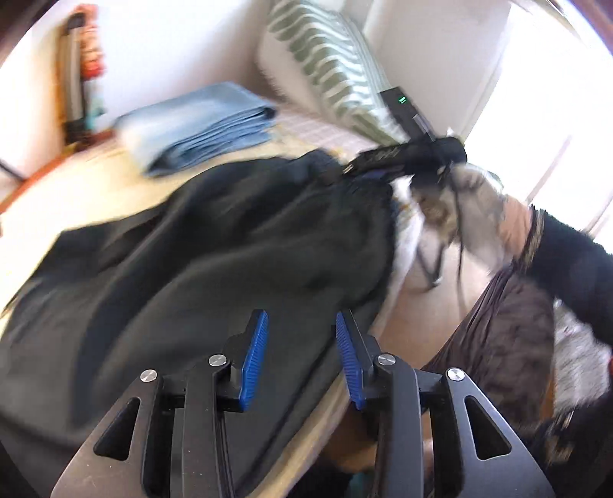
Query: From the camera, how far is the spot at (x=212, y=339)? Tell me briefly.
Result: Its depth is about 13.2 cm.
Query: camera to the spot at (x=326, y=320) distance pls
Tell me briefly.
Result: The camera is 15.9 cm from the spot at (x=326, y=320).
Query: Please estimate how far the spot at (x=212, y=339) lies from the spot at (x=258, y=130). Tell me briefly.
Result: That's roughly 29.2 cm.
Query: Tell me how far into the scene the spot at (x=421, y=165) sits, measured from the camera. Tell me briefly.
Result: The camera is 19.2 cm from the spot at (x=421, y=165).
Query: Estimate the camera's range to the spot at (x=404, y=307). Tell me briefly.
Result: 67.7 cm.
Query: What is the depth value of the spot at (x=258, y=130)? Tell me briefly.
Result: It's about 30.6 cm away.
Query: Need to know if the spot at (x=448, y=115) is further from the camera than the spot at (x=134, y=187). Return a boolean.
Result: true
